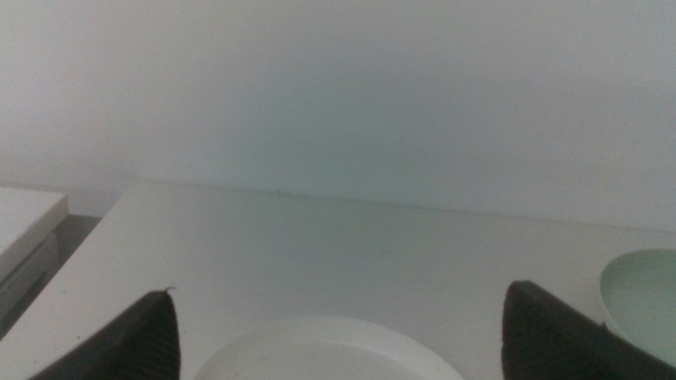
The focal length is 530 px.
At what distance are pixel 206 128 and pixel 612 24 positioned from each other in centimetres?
45.9

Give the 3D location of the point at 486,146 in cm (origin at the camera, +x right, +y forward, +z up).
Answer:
(17.5, 63.4, 5.1)

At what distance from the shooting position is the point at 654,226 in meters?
0.683

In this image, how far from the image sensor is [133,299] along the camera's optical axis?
0.437 meters

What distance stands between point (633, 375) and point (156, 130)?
0.610 metres

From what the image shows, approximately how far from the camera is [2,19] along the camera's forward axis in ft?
1.867

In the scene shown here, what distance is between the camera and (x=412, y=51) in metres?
0.585

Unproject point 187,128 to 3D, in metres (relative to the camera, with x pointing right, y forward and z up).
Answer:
(-0.177, 0.623, 0.072)

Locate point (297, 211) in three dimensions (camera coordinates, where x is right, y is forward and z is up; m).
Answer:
(-0.047, 0.620, -0.025)

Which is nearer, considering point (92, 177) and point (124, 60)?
point (124, 60)

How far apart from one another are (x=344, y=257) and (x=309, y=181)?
0.475 feet

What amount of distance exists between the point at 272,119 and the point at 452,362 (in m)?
0.339

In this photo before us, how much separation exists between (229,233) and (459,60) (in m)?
0.312

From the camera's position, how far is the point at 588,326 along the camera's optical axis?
3.79 inches

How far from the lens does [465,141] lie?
0.631m

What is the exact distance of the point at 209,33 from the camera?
576 mm

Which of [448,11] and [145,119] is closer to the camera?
[448,11]

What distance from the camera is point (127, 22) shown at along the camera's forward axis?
0.572 meters

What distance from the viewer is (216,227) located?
0.564m

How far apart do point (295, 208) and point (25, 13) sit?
36.1 cm

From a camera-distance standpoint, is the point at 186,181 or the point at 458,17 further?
the point at 186,181
